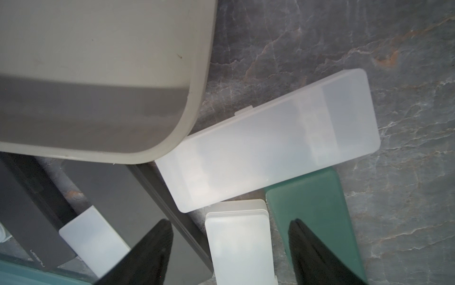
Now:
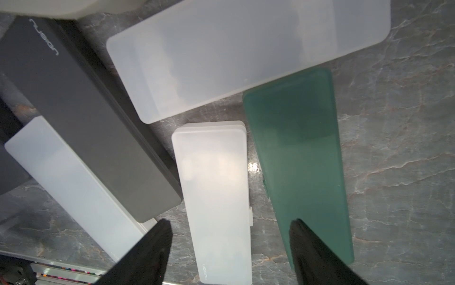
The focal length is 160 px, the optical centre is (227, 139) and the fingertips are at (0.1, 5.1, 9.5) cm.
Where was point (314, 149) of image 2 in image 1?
[330, 230]
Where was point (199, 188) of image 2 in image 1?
[228, 263]
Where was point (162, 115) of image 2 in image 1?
[197, 205]
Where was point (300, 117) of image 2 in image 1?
[314, 205]
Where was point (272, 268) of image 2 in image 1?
out of view
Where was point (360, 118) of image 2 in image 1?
[367, 194]
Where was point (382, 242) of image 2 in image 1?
out of view
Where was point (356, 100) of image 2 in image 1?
[360, 180]
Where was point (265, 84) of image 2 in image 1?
[283, 181]
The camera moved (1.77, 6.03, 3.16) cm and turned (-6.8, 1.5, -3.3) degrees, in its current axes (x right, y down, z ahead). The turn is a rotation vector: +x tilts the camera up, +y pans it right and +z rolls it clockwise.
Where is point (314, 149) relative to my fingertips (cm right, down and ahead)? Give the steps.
Same point in image 1: (330, 230)
Lens distortion: small, but non-square pixels can throw off triangulation
Depth by eye ≈ 13.5 cm
Right of the camera = (x − centre x) × depth ÷ focal length = (314 − 227) × 13.5 ÷ 160 = 7.3 cm
Down from the camera = (y − centre y) × depth ÷ focal length = (149 − 139) × 13.5 ÷ 160 = 0.8 cm
Offset = (right, down, depth) − fingertips = (7.3, 0.8, 13.5) − (0.1, 5.1, 9.5) = (7.2, -4.3, 4.0) cm
Would the fingertips close on that exact spot? no
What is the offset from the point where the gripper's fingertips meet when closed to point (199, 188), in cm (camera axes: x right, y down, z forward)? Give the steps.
Same point in image 1: (228, 263)
Lens distortion: small, but non-square pixels can throw off triangulation
Depth by eye ≈ 15.8 cm
Right of the camera ≈ -2.8 cm
Down from the camera ≈ 4.5 cm
Offset = (right, down, depth) − fingertips = (-2.8, 4.5, 15.8) − (0.1, 5.1, 9.5) = (-2.9, -0.6, 6.3) cm
Would the fingertips close on that exact spot? no
